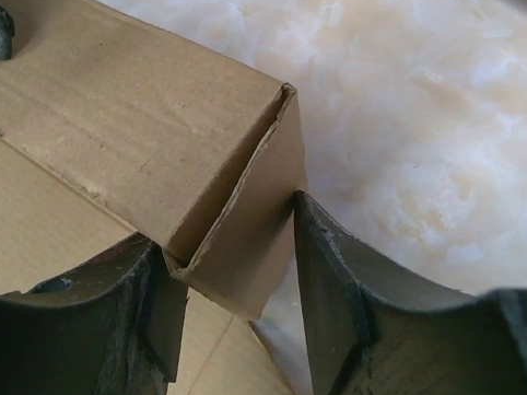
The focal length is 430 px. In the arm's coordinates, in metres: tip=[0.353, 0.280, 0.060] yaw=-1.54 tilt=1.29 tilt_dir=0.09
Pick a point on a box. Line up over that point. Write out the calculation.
Box: at (114, 115)
Spot straight below the gripper: (245, 205)
Error right in the image ≈ -0.025 m
Error up in the image ≈ 0.011 m
Image right, in the arm's axes = (cos(yaw), sin(yaw)) = (cos(-1.54), sin(-1.54)) = (0.031, -1.000)
Image up, in the arm's axes = (-sin(yaw), cos(yaw)) = (1.000, 0.031)
Move = error right × image right + error up × image up = -0.025 × (0.031, -1.000) + 0.011 × (1.000, 0.031) = (0.010, 0.025) m
Target = tip + move = (0.353, 0.280) + (0.010, 0.025) = (0.363, 0.305) m
Distance to move = √(0.010² + 0.025²) = 0.027 m
Already lined up (within 0.02 m)? 0.027 ≥ 0.02, so no
